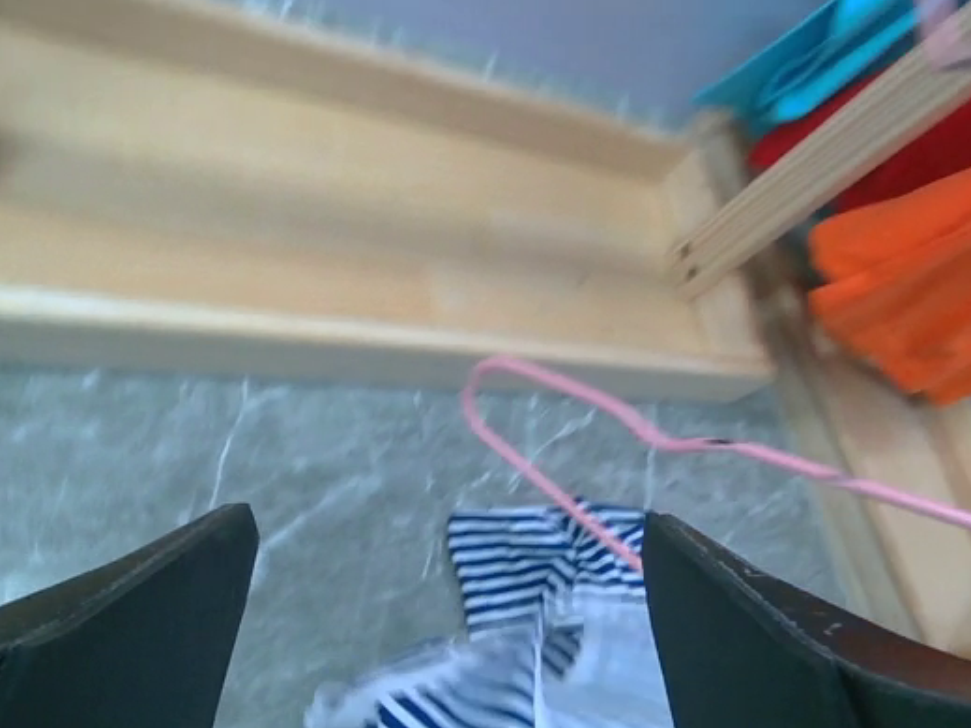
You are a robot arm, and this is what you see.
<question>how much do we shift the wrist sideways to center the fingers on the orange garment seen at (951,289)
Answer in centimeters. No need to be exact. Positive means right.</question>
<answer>30</answer>
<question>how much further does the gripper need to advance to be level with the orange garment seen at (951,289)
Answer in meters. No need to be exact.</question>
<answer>0.29</answer>
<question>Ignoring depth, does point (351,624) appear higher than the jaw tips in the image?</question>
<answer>no</answer>
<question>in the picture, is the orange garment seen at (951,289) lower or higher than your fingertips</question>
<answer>higher</answer>
